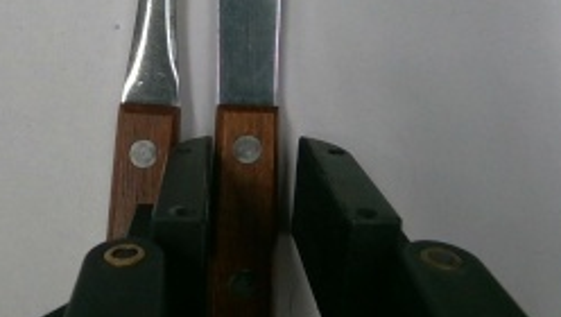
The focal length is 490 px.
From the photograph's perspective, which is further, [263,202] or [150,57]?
[150,57]

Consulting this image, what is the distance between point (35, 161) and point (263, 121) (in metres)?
0.056

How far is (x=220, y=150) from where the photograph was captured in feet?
0.284

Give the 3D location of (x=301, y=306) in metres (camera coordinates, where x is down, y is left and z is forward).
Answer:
(0.033, -0.004, 0.113)

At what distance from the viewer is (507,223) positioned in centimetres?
11.9

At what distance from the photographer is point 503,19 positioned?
0.118 m

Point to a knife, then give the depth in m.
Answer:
[247,5], 0.107 m

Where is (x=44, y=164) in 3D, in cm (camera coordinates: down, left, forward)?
(0.1, 5.3, 10.5)

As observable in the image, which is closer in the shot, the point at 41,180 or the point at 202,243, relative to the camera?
the point at 202,243

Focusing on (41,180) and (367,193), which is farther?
(41,180)

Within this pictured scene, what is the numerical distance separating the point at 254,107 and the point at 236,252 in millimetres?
26

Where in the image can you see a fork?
(150, 62)

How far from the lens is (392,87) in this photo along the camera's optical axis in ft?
0.378

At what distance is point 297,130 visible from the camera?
11.3cm

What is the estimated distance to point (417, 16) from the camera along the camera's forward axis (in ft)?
0.380

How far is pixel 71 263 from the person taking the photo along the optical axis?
10.6 centimetres

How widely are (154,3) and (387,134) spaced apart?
6.0cm

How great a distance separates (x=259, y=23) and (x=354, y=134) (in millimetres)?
33

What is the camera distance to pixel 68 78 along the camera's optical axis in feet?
0.346
